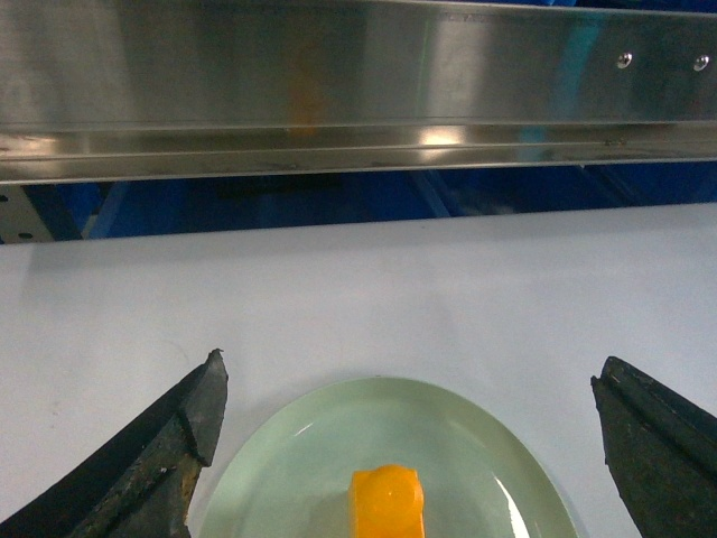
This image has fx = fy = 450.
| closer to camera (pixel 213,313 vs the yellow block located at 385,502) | The yellow block located at 385,502. |
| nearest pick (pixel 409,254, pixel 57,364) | Pixel 57,364. |
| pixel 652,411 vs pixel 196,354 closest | Pixel 652,411. |
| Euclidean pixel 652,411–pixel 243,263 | 296 mm. |
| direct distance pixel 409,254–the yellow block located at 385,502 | 213 mm. |
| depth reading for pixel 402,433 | 261 mm. |
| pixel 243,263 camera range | 340 mm. |
